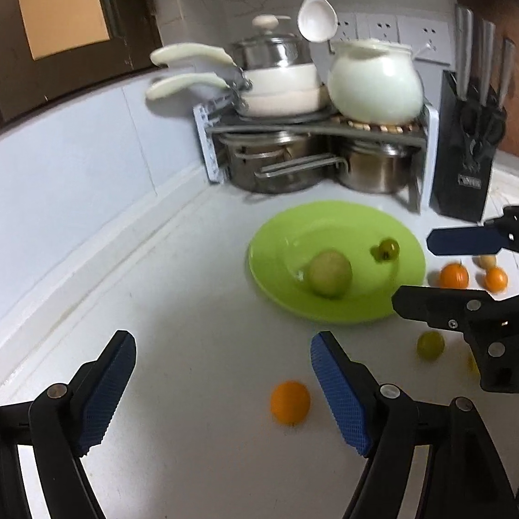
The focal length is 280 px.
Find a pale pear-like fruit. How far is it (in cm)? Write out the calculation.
Location: (329, 273)
Edge pixels: (318, 296), (337, 250)
Apparent size = sqrt((337 - 318)^2 + (296 - 250)^2) = 50 px
Actual size ≈ 5.2 cm
Distance = focal length * actual size / apparent size = 280 * 5.2 / 50 = 29.1 cm
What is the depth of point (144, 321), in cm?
32.2
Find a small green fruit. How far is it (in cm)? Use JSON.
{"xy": [386, 250], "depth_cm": 29.8}
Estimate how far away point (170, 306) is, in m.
0.335
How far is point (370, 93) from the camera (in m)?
0.299
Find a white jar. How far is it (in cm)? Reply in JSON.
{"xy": [374, 82], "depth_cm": 28.5}
